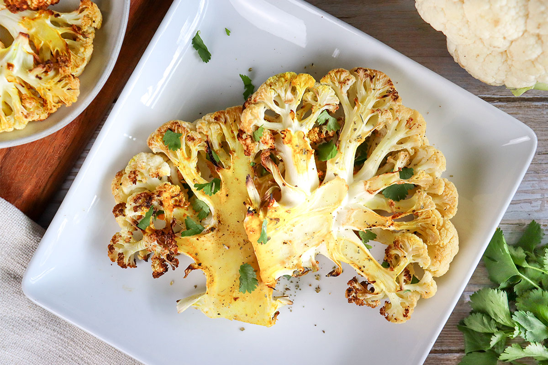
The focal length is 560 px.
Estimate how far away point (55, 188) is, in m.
0.39
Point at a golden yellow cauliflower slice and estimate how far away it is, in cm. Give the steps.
Position in the image: (350, 186)
Edge pixels: (276, 76), (422, 295)
Apparent size = sqrt((422 - 276)**2 + (295 - 76)**2) = 263 px
Physical size ~ 15.9 cm
Depth = focal length * physical size / apparent size = 560 * 15.9 / 263 = 33.9 cm
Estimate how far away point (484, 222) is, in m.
0.35
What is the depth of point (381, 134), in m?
0.35
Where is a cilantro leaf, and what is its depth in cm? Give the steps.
Position in the image: (499, 259)
Edge pixels: (497, 228), (503, 282)
Apparent size = sqrt((503 - 497)**2 + (282 - 228)**2) = 54 px
Physical size ~ 3.7 cm
Depth = focal length * physical size / apparent size = 560 * 3.7 / 54 = 38.4 cm
